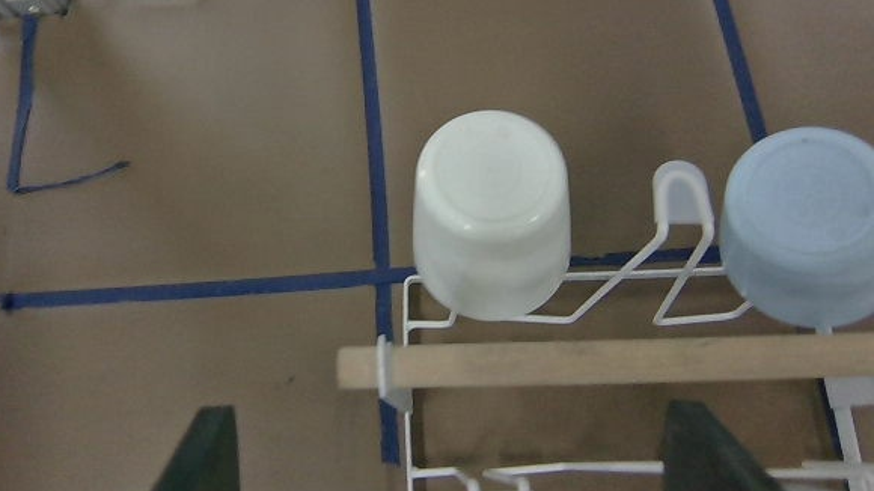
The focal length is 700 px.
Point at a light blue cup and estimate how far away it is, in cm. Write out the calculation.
Position in the image: (799, 204)
Edge pixels: (797, 128), (797, 324)
Apparent size = 324 - 128 = 196 px
Physical size ~ 7.9 cm
Distance from the camera = focal length * physical size / apparent size = 700 * 7.9 / 196 = 28.2 cm
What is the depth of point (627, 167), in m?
0.428
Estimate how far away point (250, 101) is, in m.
0.466
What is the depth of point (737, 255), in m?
0.279
